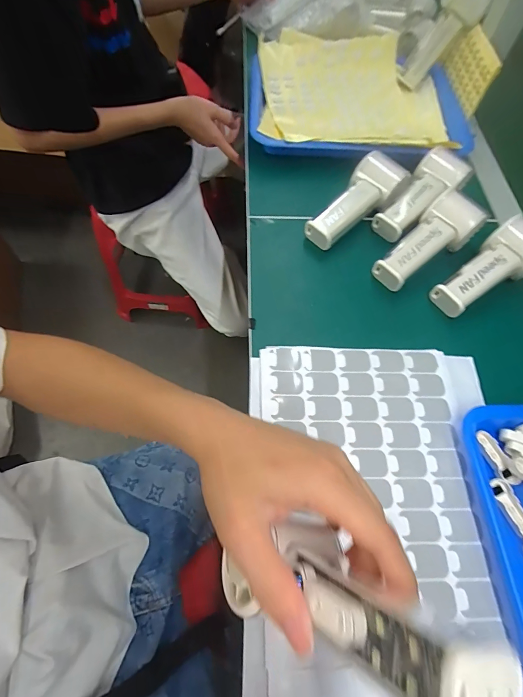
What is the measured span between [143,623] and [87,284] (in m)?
1.290

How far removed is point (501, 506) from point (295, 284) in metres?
0.302

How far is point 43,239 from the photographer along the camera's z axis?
1.283 metres

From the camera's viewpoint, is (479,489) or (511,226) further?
(511,226)

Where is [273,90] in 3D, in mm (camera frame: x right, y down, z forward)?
(20, -419, 564)

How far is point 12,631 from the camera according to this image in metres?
0.302

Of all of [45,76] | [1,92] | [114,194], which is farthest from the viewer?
[114,194]

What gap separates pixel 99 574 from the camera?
1.256ft

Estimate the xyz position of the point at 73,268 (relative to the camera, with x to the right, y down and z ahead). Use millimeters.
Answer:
(-740, -316, 1364)

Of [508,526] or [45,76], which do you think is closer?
[508,526]

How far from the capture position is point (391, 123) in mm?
539

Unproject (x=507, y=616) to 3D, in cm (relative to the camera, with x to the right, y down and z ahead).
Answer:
(19.6, 21.3, 27.5)

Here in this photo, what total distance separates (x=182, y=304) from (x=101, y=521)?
765 millimetres

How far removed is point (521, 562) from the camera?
0.292m

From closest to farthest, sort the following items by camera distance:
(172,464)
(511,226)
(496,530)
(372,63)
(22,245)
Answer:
(496,530), (511,226), (172,464), (372,63), (22,245)

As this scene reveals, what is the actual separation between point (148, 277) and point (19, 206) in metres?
0.466

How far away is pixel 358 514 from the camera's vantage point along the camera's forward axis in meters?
0.170

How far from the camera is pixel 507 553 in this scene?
0.295 meters

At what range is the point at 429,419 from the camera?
34.5 centimetres

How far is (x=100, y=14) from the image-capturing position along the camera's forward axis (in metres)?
0.500

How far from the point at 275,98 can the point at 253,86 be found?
5.0 centimetres

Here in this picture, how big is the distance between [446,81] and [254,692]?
844mm

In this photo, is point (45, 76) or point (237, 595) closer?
point (237, 595)
